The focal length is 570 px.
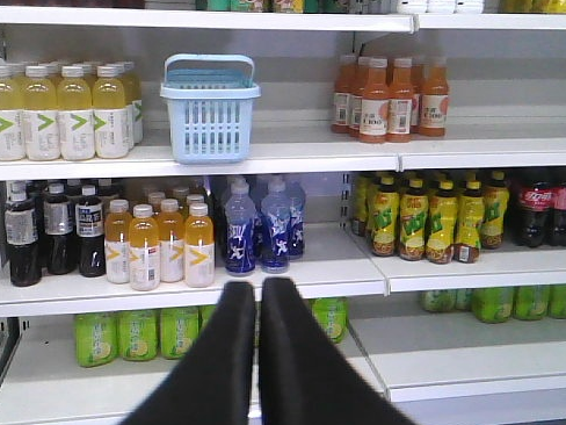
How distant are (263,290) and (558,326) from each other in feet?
5.843

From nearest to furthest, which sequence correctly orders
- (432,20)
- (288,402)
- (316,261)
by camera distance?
(288,402) < (432,20) < (316,261)

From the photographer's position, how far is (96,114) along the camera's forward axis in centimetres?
111.4

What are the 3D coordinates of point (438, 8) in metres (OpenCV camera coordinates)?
(0.341, -0.446, 1.251)

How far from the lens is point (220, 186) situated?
1.403 metres

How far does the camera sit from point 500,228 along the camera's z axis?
1.526m

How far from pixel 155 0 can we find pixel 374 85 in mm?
562

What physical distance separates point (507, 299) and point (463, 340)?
0.189m

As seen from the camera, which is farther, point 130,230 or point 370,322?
point 370,322

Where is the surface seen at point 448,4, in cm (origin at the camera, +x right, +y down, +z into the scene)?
(36.0, -45.5, 124.9)

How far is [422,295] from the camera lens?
68.45 inches

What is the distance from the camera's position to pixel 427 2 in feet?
4.109

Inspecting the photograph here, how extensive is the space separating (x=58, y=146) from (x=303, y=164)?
49.9 cm

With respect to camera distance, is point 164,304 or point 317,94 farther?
point 317,94

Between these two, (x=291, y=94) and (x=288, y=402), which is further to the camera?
(x=291, y=94)

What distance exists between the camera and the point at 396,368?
1.459 m

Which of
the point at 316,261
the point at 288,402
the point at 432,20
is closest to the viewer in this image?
the point at 288,402

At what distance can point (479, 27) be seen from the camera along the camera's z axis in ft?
3.891

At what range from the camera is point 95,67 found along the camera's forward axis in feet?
3.922

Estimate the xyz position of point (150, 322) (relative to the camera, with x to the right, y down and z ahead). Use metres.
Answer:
(-0.324, 0.267, 1.406)

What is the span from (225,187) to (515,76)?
2.890 feet

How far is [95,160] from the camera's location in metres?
1.137

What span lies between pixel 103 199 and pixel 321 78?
2.140ft
